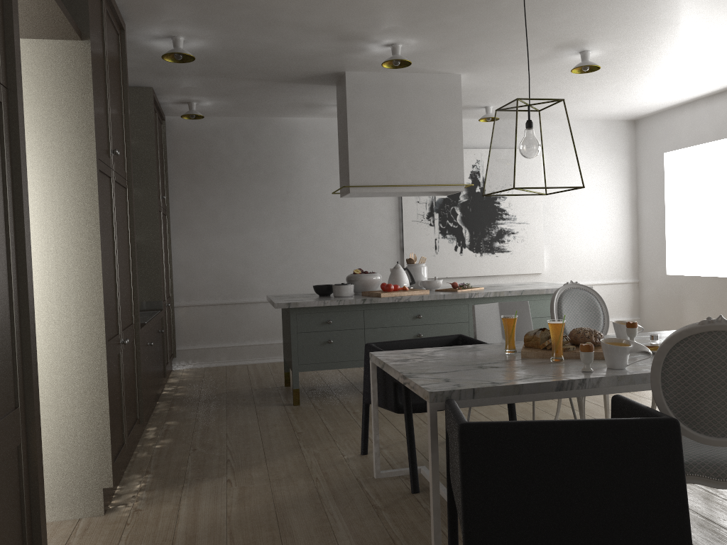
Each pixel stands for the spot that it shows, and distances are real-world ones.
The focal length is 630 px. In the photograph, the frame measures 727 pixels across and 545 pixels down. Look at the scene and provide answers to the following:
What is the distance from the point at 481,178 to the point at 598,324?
3.18 m

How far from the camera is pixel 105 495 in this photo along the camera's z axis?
2.63 m

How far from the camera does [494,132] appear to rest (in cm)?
267

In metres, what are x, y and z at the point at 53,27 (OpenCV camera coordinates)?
(-1.17, -0.92, 2.37)

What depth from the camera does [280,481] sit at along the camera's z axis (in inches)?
114

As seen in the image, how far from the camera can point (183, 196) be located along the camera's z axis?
593 centimetres

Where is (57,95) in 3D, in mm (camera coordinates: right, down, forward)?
(-1220, -707, 2513)

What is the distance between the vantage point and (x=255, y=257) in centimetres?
609

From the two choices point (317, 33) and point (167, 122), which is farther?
point (167, 122)

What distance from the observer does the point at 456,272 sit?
21.3 ft

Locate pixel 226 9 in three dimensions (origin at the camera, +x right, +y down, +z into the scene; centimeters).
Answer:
(-74, -141, 339)

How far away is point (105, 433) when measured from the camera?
2582mm

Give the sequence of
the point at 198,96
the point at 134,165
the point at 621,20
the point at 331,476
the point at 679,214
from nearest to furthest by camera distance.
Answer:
the point at 331,476
the point at 621,20
the point at 134,165
the point at 198,96
the point at 679,214

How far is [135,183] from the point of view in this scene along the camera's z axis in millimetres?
4841

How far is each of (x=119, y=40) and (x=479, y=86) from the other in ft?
9.50

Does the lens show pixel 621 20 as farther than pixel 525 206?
No

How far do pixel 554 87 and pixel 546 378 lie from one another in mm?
3823

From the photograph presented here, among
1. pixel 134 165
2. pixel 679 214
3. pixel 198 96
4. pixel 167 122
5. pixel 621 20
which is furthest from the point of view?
pixel 679 214

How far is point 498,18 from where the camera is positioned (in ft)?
12.1

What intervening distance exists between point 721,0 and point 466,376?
9.15 ft

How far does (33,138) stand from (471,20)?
246cm

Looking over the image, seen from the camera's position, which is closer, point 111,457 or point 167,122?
point 111,457

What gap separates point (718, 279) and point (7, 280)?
237 inches
